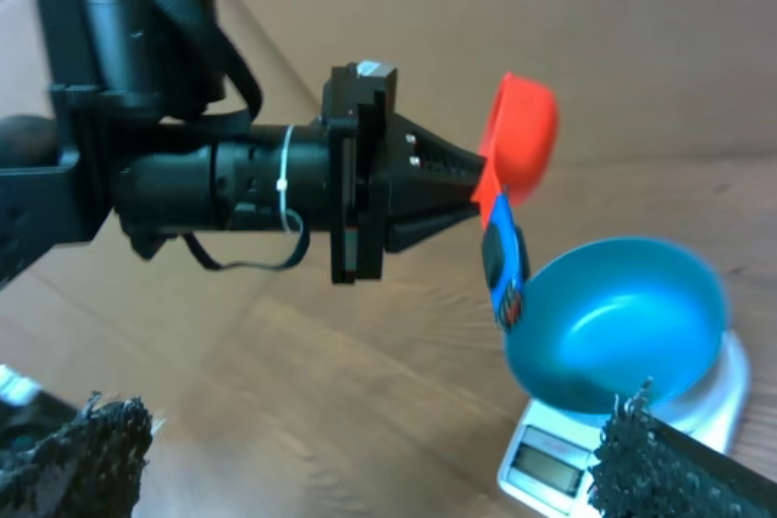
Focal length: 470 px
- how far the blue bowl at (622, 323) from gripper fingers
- about 39.4cm
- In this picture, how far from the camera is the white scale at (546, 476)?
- about 39.8cm
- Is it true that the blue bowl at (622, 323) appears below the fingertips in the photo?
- no
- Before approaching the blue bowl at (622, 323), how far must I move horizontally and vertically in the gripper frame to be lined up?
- 21.7cm to the right, 15.8cm down
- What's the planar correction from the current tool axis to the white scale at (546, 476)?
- 14.1cm to the right, 26.6cm down
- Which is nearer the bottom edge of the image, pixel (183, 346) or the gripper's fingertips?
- the gripper's fingertips
